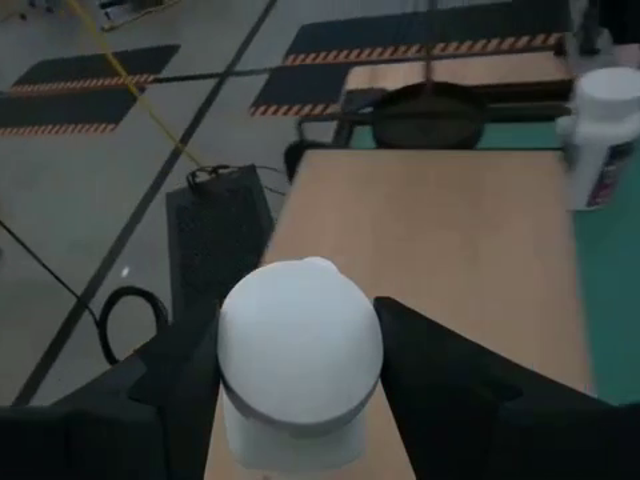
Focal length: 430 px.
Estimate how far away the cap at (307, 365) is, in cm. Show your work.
Actual size ≈ 3.5 cm
Edges: (222, 374), (382, 358)
Apparent size = √((382 - 222)² + (374 - 358)²) = 161 px
Distance = focal length × actual size / apparent size = 430 × 3.5 / 161 = 9.3 cm
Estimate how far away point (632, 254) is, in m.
0.399
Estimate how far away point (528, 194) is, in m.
0.296
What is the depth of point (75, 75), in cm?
331.3
